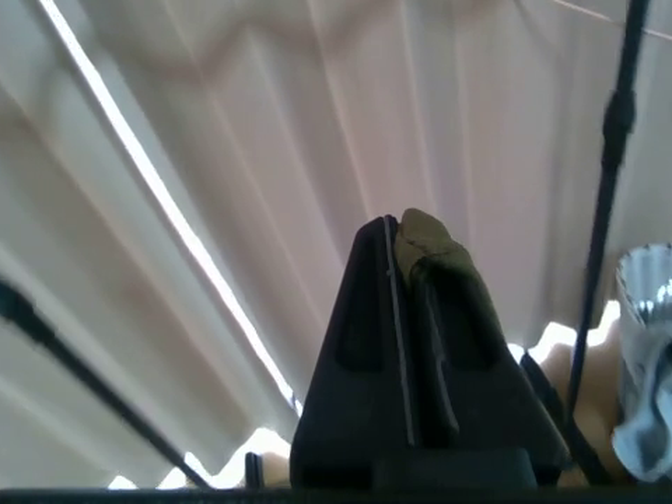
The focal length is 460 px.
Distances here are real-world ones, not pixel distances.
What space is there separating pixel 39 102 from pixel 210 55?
0.210m

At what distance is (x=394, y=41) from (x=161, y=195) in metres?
0.371

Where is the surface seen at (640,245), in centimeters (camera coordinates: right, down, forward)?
(68.1, -1.5, 98.0)

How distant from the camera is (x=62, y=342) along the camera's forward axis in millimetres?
551

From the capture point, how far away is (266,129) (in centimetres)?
62.6

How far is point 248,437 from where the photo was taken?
1182 millimetres

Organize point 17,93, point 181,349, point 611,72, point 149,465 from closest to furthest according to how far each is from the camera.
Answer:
1. point 17,93
2. point 611,72
3. point 181,349
4. point 149,465

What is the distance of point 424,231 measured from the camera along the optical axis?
10.1 centimetres

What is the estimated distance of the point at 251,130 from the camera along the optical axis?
0.640m

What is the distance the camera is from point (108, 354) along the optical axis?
2.668 ft

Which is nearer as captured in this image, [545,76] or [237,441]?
[545,76]

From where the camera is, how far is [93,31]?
486 millimetres

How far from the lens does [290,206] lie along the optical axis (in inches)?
28.41

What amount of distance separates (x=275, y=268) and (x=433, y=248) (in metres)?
0.733

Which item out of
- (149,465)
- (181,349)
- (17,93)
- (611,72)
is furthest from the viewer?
(149,465)

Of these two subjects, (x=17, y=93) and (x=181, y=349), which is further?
(x=181, y=349)

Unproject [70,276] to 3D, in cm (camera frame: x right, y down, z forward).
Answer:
(-40.4, 3.7, 71.4)

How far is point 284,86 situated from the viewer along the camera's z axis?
1.909 ft

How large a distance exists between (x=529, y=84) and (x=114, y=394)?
74.9 centimetres

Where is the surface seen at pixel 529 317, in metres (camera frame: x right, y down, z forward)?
(0.463, 0.155, 1.069)

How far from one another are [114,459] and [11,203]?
2.265 feet

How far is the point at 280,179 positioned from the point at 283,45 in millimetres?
193
